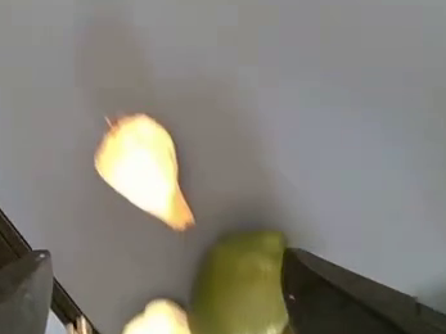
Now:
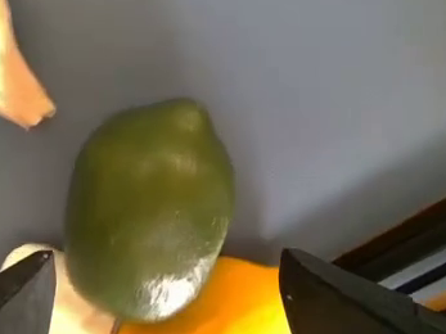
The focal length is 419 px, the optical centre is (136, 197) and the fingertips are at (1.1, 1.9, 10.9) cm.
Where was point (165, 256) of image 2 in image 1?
[249, 321]
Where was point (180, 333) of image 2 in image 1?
out of view
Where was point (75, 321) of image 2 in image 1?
out of view
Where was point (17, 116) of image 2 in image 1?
[173, 225]
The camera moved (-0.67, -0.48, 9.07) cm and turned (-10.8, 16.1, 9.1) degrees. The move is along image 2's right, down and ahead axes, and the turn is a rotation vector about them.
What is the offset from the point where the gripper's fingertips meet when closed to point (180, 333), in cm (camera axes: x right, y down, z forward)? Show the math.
Same point in image 1: out of view, so can't triangulate
Depth ≈ 14.1 cm
Right of the camera = (x - centre x) · depth / focal length = (180 - 136) · 14.1 / 419 = 1.5 cm
Down from the camera = (y - centre y) · depth / focal length = (333 - 197) · 14.1 / 419 = 4.6 cm
Offset = (right, down, depth) - fingertips = (1.5, 4.6, 14.1) - (1.1, 1.9, 10.9) = (0.4, 2.7, 3.2) cm
Between the fingers? no
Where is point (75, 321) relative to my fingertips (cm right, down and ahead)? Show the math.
Same point in image 1: out of view, so can't triangulate
Depth ≈ 13.9 cm
Right of the camera = (x - centre x) · depth / focal length = (75 - 136) · 13.9 / 419 = -2.0 cm
Down from the camera = (y - centre y) · depth / focal length = (321 - 197) · 13.9 / 419 = 4.1 cm
Offset = (right, down, depth) - fingertips = (-2.0, 4.1, 13.9) - (1.1, 1.9, 10.9) = (-3.1, 2.2, 3.0) cm
Between the fingers? no
